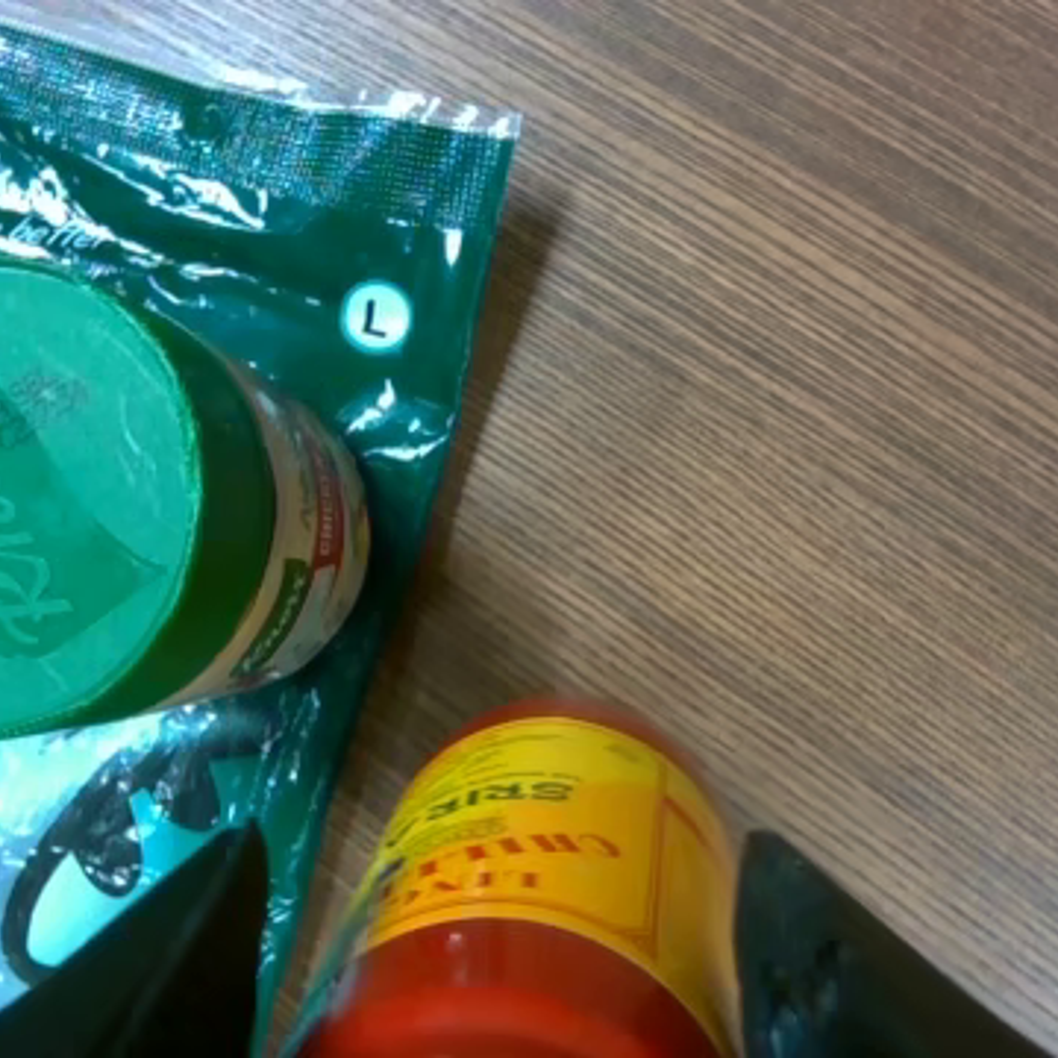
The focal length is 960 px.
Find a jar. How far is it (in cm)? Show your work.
Pixel: (69, 539)
Opposite edges: (22, 261), (96, 722)
Size in pixels = √((96 - 22)² + (722 - 261)²) = 467 px
Actual size ≈ 6.3 cm
Depth = focal length · actual size / size in pixels = 960 · 6.3 / 467 = 13.0 cm
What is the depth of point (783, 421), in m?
0.206
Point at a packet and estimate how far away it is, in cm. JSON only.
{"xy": [277, 210], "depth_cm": 20.4}
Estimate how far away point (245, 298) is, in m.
0.207
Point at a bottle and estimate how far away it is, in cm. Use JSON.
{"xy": [465, 944], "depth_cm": 9.1}
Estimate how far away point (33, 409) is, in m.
0.128
